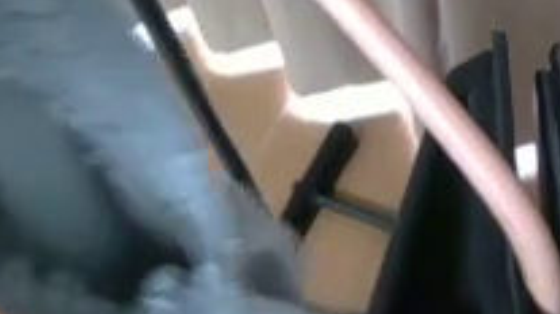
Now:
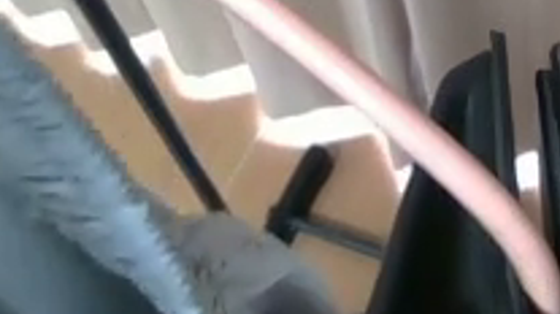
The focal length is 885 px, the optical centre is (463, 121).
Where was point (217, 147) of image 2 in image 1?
[244, 122]
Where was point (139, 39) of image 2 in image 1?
[173, 14]
